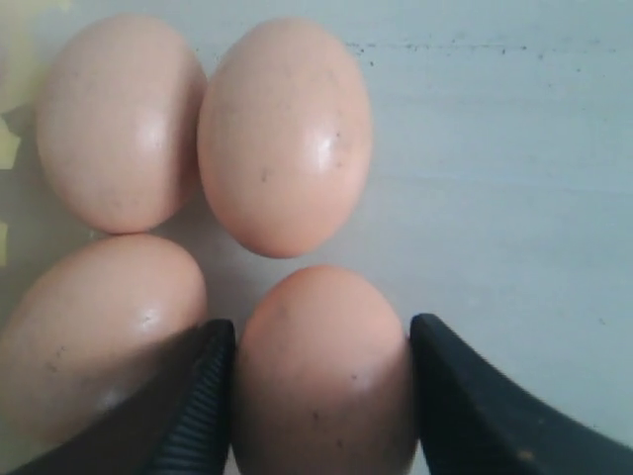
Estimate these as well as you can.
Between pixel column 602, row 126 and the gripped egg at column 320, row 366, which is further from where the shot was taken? The farther one is pixel column 602, row 126.
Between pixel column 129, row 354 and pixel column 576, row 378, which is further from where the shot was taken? The farther one is pixel column 576, row 378.
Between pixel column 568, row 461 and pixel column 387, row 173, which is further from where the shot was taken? The farther one is pixel column 387, row 173.
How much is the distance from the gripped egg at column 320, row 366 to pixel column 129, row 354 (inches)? Best guess: 1.7 in.
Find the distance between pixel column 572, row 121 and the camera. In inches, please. Around 5.3 in.
